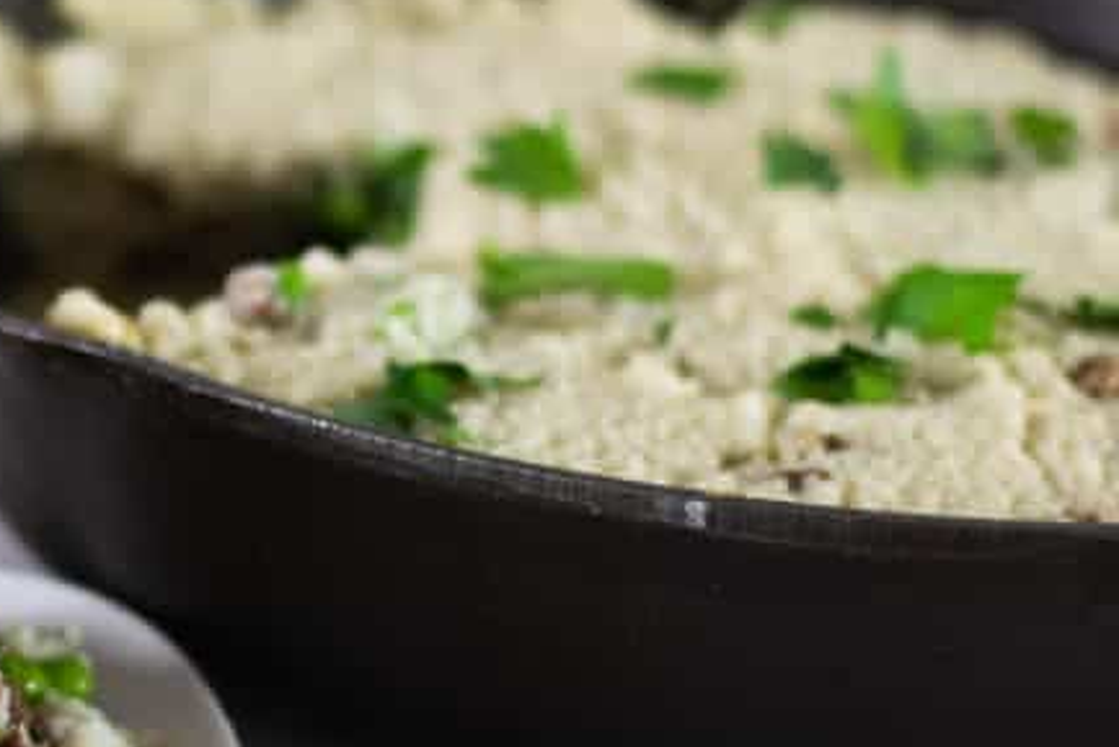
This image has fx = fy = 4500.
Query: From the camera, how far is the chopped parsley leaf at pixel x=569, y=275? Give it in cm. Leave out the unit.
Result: 75.1
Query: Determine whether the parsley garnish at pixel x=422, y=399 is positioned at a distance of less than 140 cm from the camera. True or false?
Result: True
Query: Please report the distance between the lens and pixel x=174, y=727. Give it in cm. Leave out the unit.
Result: 66.2
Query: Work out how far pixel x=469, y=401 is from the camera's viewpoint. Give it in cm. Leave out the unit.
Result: 68.8
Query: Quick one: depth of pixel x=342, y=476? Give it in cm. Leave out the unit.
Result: 63.6
